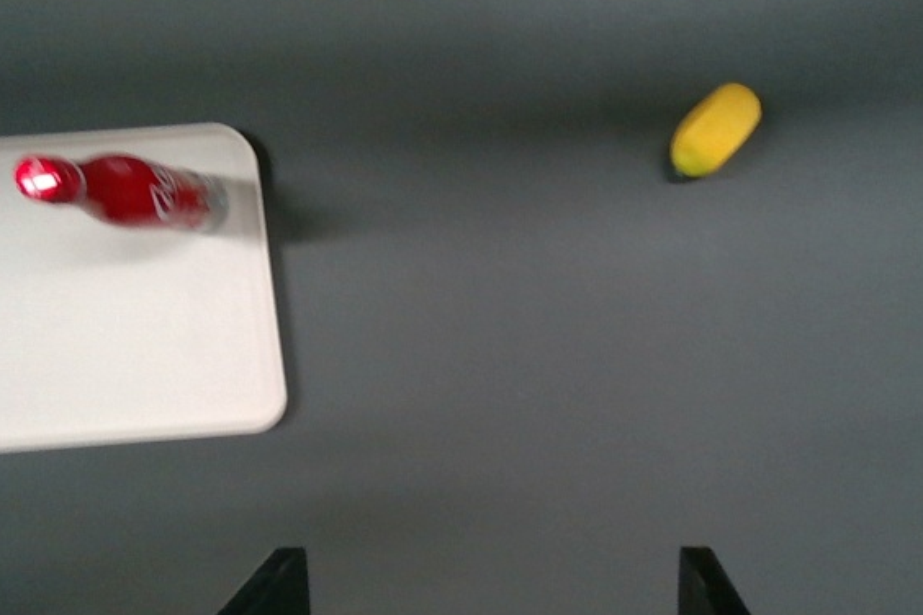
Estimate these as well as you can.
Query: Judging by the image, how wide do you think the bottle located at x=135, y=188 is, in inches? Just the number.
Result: 1.8
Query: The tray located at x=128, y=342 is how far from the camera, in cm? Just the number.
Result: 56.0
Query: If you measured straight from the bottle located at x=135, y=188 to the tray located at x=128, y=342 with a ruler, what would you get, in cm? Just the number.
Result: 20.0
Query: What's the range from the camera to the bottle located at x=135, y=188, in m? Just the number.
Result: 0.417
